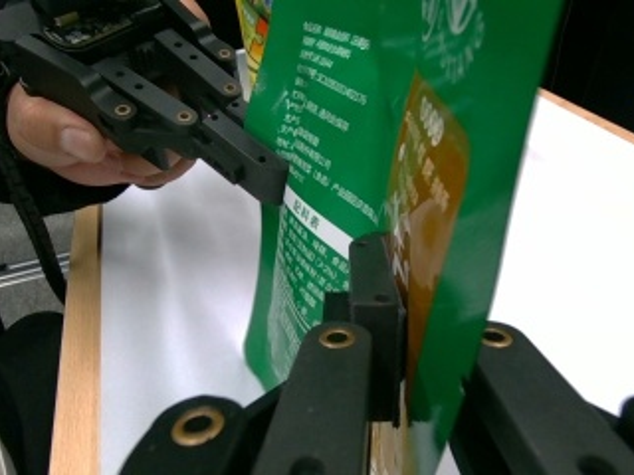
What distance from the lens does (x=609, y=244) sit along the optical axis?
0.306 metres

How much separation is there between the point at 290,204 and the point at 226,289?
139 mm

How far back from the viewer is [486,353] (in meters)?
0.068

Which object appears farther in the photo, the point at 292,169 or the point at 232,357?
the point at 232,357

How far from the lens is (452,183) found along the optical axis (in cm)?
6.3

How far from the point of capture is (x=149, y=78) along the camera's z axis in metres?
0.208

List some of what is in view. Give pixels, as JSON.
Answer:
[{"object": "pouch", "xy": [401, 149]}]

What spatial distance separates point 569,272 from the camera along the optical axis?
28.6cm

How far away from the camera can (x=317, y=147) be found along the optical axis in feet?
0.496

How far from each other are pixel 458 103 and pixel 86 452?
25.5 cm

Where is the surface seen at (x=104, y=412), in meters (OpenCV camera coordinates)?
(-0.108, 0.090, 0.229)

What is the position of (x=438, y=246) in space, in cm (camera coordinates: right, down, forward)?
(1.9, 0.1, 6.7)

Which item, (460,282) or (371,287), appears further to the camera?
(371,287)

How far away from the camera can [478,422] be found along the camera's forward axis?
0.215 feet

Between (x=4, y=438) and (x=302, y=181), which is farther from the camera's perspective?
(x=4, y=438)

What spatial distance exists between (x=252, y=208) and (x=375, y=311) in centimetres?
29.0

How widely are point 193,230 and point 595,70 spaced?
1.555 meters

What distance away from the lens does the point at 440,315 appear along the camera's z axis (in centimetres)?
6.7
